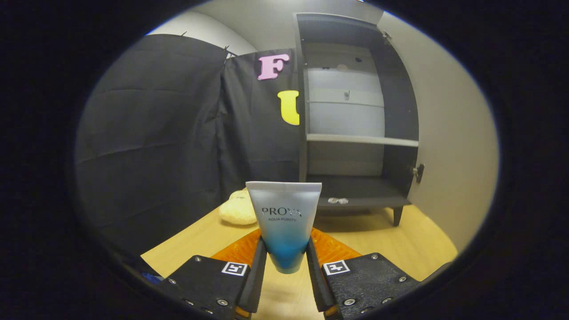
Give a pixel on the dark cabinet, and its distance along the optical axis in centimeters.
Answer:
[355,111], 54.9 centimeters

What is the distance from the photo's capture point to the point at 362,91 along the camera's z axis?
1.697 feet

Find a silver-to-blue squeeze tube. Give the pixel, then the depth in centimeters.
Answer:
(284, 218), 9.6 centimeters

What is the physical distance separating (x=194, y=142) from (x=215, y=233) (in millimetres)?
664

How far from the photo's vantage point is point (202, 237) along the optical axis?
34.6cm

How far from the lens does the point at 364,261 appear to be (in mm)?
61

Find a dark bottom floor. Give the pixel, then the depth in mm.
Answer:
[355,186], 459 mm

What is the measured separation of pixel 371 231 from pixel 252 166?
0.780 m

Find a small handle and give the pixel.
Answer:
[418,173]

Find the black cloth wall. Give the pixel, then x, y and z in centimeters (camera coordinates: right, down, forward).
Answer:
(177, 134), at (-64.5, -21.3, 65.2)

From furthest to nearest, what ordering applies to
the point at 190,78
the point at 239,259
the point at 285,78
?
the point at 285,78
the point at 190,78
the point at 239,259

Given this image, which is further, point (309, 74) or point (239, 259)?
point (309, 74)

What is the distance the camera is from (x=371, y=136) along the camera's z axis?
56.8 centimetres

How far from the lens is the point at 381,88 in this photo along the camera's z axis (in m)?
0.490

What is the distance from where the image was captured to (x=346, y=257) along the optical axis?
78mm

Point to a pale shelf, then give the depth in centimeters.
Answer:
(362, 140), 31.9 centimeters

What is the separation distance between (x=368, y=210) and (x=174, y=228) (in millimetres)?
1053

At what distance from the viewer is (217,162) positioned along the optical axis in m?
0.909

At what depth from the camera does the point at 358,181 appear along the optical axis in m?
0.506

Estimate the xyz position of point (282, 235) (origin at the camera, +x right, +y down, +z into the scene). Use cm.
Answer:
(-0.4, 6.1, 9.9)

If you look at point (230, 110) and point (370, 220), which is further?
point (230, 110)

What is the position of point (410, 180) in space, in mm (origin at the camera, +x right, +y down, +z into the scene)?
(366, 50, 322)

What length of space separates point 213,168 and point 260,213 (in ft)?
3.013
